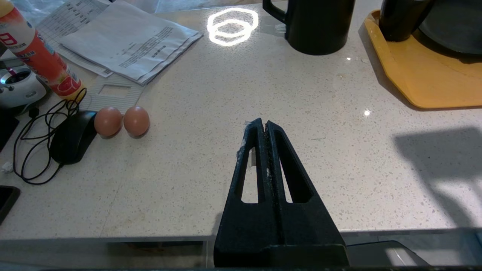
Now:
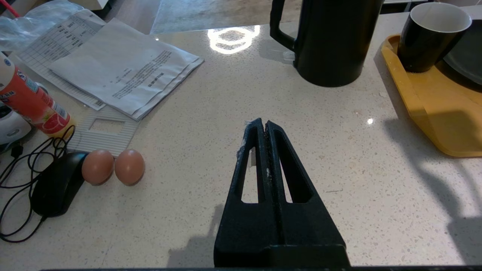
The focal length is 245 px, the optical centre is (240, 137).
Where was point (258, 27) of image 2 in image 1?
[253, 5]
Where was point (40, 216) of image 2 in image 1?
[57, 164]
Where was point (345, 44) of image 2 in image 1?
[329, 12]
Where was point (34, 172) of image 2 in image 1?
[51, 128]
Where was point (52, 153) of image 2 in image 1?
[65, 113]
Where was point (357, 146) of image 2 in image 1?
[340, 103]
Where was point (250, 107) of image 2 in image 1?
[244, 73]
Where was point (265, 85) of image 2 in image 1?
[258, 54]
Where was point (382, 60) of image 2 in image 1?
[365, 30]
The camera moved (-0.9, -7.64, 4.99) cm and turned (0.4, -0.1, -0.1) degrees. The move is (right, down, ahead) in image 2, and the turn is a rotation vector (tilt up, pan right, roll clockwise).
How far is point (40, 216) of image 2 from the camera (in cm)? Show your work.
Same point in image 1: (57, 164)
Lens distortion: small
With the camera's turn undone = (57, 164) rotated by (-0.4, 0.1, 0.1) degrees = (57, 165)
Parallax in y = 165 - 216 = -51 px
Pixels from centre = 165 - 137 = 28 px
Depth = (focal length * move down - pixels from centre * move ahead) / parallax = (245 * (-7.64) - 28 * 4.99) / (-51) = (-1871.8 - 139.72) / (-51) = -2011.52 / (-51) = 39.4 cm
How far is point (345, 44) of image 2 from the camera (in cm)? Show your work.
Same point in image 1: (329, 12)
Lens distortion: small
With the camera's turn undone = (329, 12) rotated by (-0.4, 0.1, 0.1) degrees = (329, 14)
Parallax in y = 14 - 44 = -30 px
Pixels from centre = 14 - 137 = -123 px
Depth = (focal length * move down - pixels from centre * move ahead) / parallax = (245 * (-7.64) - (-123) * 4.99) / (-30) = (-1871.8 - (-613.77)) / (-30) = -1258.03 / (-30) = 41.9 cm
